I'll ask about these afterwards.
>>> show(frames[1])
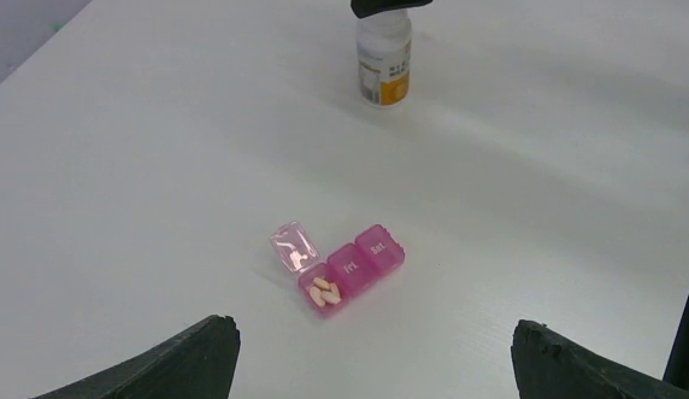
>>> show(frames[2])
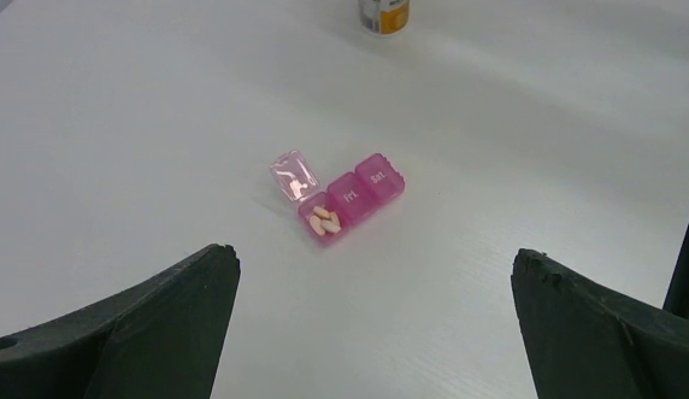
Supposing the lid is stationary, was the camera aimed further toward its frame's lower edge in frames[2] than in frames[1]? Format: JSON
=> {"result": "yes"}
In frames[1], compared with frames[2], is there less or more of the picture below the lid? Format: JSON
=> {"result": "less"}
